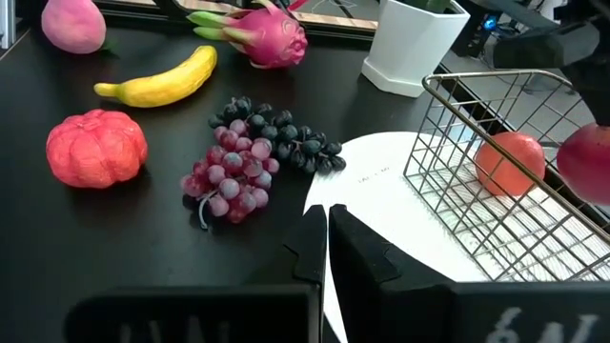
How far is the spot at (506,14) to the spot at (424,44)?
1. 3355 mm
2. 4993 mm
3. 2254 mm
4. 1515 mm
1
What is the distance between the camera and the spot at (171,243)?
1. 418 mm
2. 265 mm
2
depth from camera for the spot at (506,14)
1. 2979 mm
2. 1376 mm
1
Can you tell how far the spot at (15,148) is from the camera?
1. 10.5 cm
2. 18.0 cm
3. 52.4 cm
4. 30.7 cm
4
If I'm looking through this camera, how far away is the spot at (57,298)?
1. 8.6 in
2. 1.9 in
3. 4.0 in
1
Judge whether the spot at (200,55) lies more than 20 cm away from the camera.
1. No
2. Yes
2
